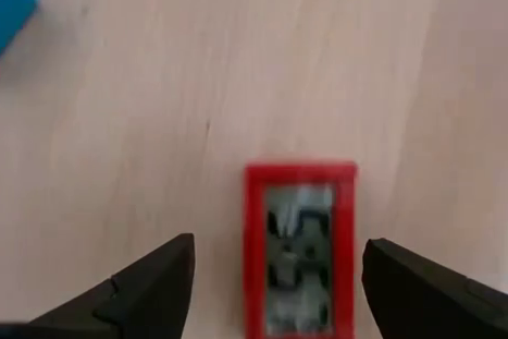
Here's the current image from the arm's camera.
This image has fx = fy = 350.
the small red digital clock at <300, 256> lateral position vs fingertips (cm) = right 0.6
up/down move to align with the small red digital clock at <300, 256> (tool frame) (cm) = down 0.2
